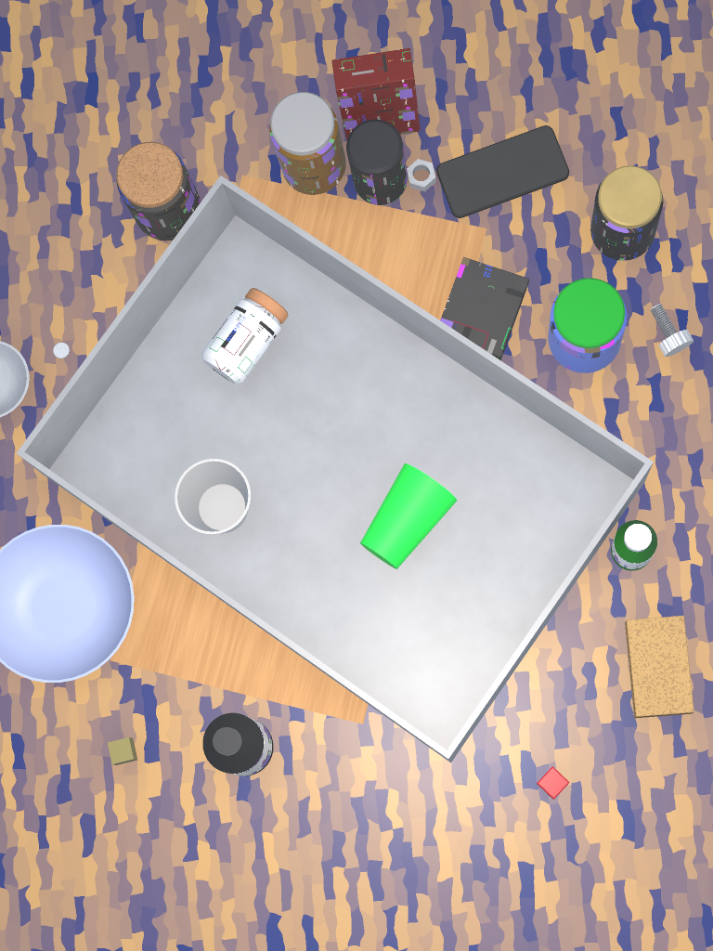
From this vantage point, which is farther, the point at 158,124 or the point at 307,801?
the point at 158,124

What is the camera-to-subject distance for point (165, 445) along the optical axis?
7.476 ft

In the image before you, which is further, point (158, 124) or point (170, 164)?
point (158, 124)

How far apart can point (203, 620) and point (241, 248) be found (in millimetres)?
456

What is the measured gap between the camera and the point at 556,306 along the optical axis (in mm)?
2153

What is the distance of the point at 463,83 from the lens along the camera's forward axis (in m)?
2.339

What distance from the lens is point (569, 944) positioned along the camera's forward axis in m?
2.143

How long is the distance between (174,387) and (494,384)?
38.5 centimetres

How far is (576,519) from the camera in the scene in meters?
2.227

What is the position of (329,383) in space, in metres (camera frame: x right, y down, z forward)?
(-0.033, -0.111, 2.278)

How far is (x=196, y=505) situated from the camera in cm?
224.9

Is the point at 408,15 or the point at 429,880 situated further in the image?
the point at 408,15

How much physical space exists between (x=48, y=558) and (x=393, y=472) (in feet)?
1.382

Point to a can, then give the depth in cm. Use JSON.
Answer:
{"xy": [377, 162], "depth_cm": 220.0}

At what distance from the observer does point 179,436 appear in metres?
2.280

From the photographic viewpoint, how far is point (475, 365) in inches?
87.38

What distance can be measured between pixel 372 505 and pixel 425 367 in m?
0.179

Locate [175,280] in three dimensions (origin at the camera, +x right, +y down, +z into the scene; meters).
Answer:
(-0.216, -0.233, 2.277)
